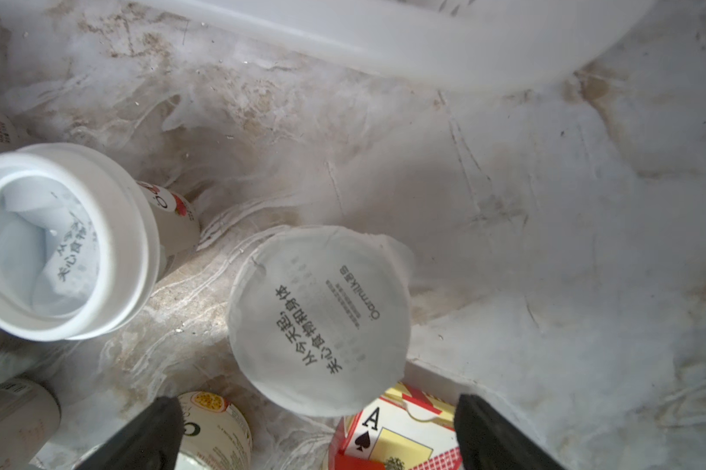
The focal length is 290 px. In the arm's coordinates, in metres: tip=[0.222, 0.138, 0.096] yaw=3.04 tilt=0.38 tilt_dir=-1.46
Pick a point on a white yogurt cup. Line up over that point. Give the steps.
White yogurt cup: pixel (143, 223)
Where the gripper would land: (326, 377)
Offset right in the image ≈ -0.070 m
Offset up in the image ≈ 0.055 m
Image right, in the arm's axes = (cos(yaw), sin(yaw)) = (cos(3.04), sin(3.04)) = (-0.995, 0.101)
Image up, in the arm's axes = (-sin(yaw), cos(yaw)) = (-0.101, -0.995)
Move = offset right * image right + offset up * image up = -0.070 * (-0.995, 0.101) + 0.055 * (-0.101, -0.995) = (0.064, -0.062) m
Goal = tip + move = (0.222, 0.138) + (0.064, -0.062) = (0.286, 0.076) m
Length of the move = sqrt(0.064^2 + (-0.062)^2) = 0.089 m
Lined up to begin with (within 0.02 m)? 0.089 >= 0.02, so no
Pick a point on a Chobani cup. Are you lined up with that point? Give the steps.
Chobani cup: pixel (215, 446)
Where the gripper would land: (326, 377)
Offset right in the image ≈ -0.060 m
Offset up in the image ≈ -0.054 m
Image right, in the arm's axes = (cos(yaw), sin(yaw)) = (cos(3.04), sin(3.04)) = (-0.995, 0.101)
Image up, in the arm's axes = (-sin(yaw), cos(yaw)) = (-0.101, -0.995)
Move = offset right * image right + offset up * image up = -0.060 * (-0.995, 0.101) + (-0.054) * (-0.101, -0.995) = (0.065, 0.048) m
Goal = tip + move = (0.222, 0.138) + (0.065, 0.048) = (0.287, 0.186) m
Length of the move = sqrt(0.065^2 + 0.048^2) = 0.081 m
Lined up (within 0.02 m)? 0.081 >= 0.02, so no
